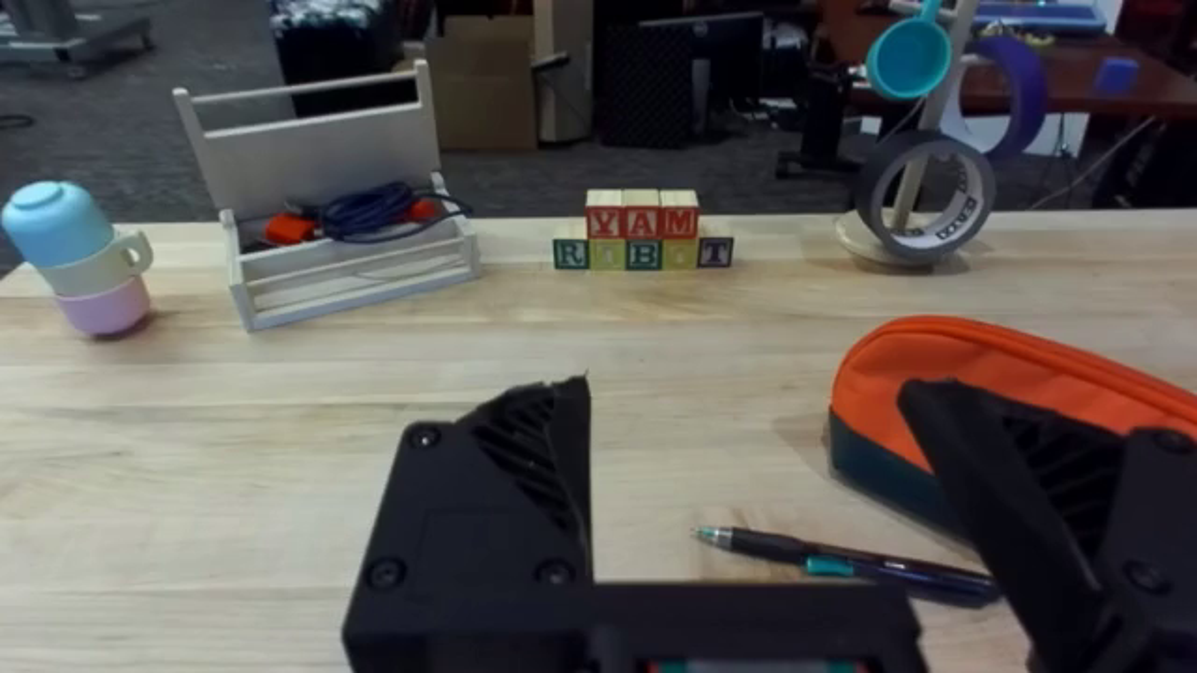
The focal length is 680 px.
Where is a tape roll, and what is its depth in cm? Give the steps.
Location: (921, 243)
Opposite edges: (868, 158), (977, 230)
Span in pixels = sqrt((977 - 868)**2 + (230 - 158)**2) = 131 px
Actual span ~ 10.2 cm
Depth = focal length * actual span / span in pixels = 680 * 10.2 / 131 = 52.9 cm
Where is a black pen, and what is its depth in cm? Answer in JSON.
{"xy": [949, 586], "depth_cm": 32.1}
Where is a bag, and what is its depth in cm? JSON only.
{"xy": [1040, 372], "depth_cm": 31.9}
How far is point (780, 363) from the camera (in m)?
0.473
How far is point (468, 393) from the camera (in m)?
0.450
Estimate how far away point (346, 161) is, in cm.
56.8
